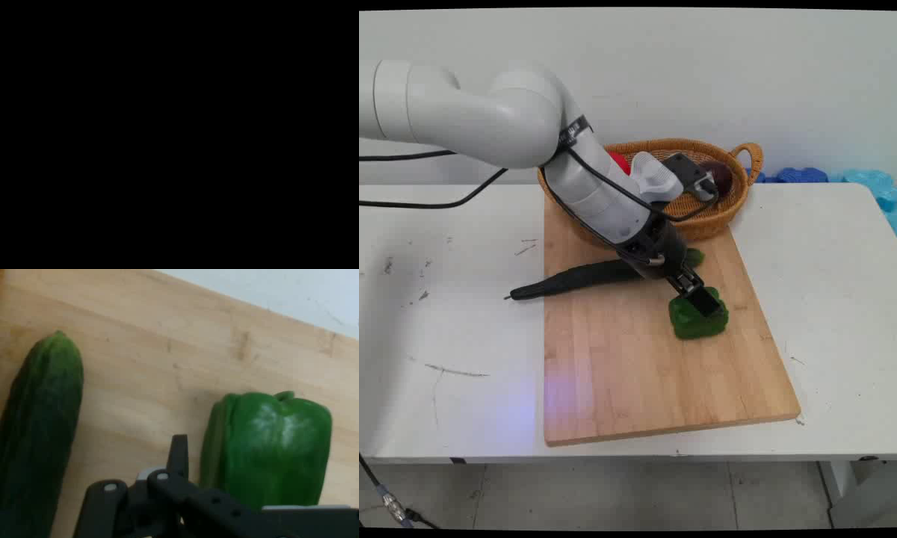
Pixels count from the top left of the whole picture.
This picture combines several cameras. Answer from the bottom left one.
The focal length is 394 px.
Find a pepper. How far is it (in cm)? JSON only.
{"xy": [268, 446], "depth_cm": 19.7}
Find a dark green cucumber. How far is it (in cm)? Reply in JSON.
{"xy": [36, 439], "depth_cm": 20.9}
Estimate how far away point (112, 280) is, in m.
0.266
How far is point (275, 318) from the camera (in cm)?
28.2
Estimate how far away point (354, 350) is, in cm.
28.6
